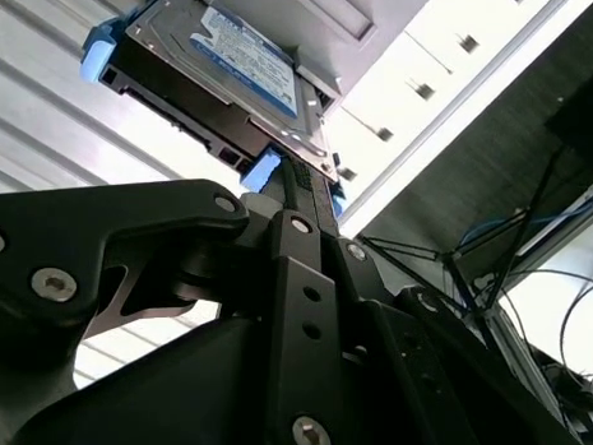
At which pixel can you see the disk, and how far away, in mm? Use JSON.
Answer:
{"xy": [236, 55], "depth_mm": 240}

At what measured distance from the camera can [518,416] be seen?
0.091 meters

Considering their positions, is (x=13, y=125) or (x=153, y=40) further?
(x=13, y=125)

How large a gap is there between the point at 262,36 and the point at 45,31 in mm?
142

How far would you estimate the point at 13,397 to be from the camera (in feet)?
0.215

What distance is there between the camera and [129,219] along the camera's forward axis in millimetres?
91

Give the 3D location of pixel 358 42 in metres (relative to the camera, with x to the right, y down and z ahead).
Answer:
(0.038, -0.111, 0.314)

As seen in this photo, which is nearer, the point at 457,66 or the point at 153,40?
the point at 153,40

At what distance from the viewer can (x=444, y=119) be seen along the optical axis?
1.197 feet

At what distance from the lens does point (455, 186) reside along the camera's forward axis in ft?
4.463

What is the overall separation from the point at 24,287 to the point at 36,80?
316 mm

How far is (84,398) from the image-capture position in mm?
61

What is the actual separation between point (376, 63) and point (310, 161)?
165 mm

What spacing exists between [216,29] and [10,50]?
0.545 ft

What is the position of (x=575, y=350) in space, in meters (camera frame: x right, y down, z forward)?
(0.805, 0.369, 1.506)

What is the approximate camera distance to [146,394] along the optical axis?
0.066 m

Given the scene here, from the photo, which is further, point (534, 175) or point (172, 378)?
point (534, 175)

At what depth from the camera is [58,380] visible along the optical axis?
2.80 inches
